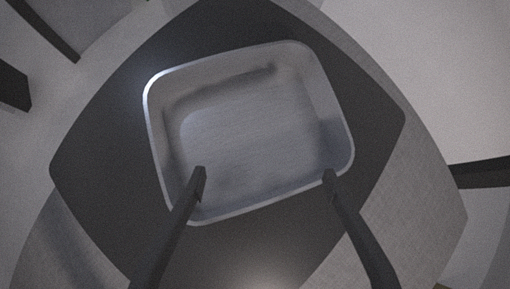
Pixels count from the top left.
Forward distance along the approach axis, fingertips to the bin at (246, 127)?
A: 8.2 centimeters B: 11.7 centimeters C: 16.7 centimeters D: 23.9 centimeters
B
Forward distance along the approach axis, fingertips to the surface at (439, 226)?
1.0 centimeters
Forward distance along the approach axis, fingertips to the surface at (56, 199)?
0.8 centimeters
